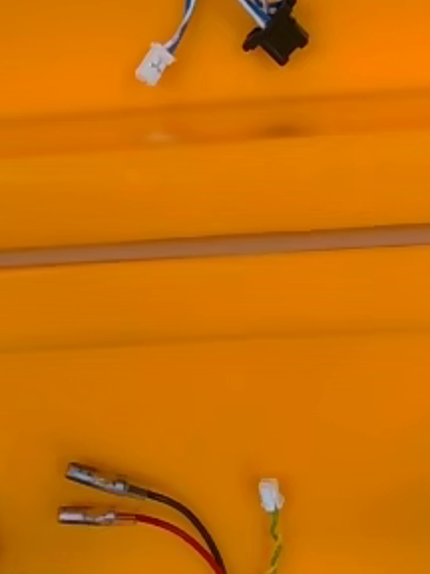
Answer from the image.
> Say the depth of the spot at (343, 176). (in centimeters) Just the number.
12.9
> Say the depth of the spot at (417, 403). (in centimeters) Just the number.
20.6
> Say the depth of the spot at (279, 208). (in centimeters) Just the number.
13.1
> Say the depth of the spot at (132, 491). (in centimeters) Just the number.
21.0
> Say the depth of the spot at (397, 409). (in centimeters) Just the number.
20.7
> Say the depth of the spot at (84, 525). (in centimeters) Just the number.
21.5
